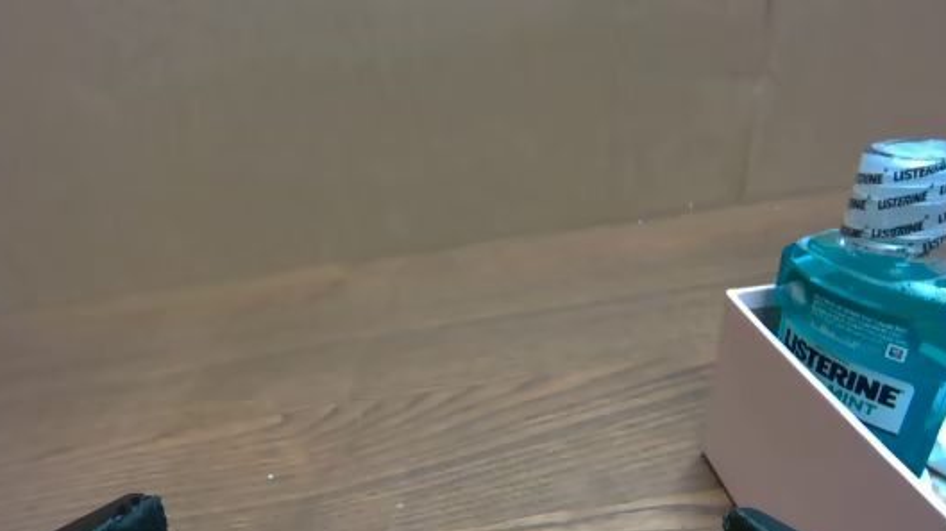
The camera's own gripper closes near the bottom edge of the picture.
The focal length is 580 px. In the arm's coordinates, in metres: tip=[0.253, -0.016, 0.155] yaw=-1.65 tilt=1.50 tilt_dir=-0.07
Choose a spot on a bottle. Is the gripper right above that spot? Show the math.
Bottle: pixel (877, 313)
Going straight down, the gripper lands: below the image
Gap right in the image ≈ 0.159 m
Gap up in the image ≈ 0.122 m
Image right, in the arm's axes = (cos(yaw), sin(yaw)) = (cos(-1.65), sin(-1.65)) = (-0.079, -0.997)
Image up, in the arm's axes = (-sin(yaw), cos(yaw)) = (0.997, -0.079)
Move = gap right × image right + gap up × image up = 0.159 × (-0.079, -0.997) + 0.122 × (0.997, -0.079) = (0.109, -0.168) m
Target = tip + move = (0.253, -0.016) + (0.109, -0.168) = (0.362, -0.184) m
Distance to move = √(0.109² + (-0.168)²) = 0.200 m
Lined up (within 0.02 m)? 0.200 ≥ 0.02, so no
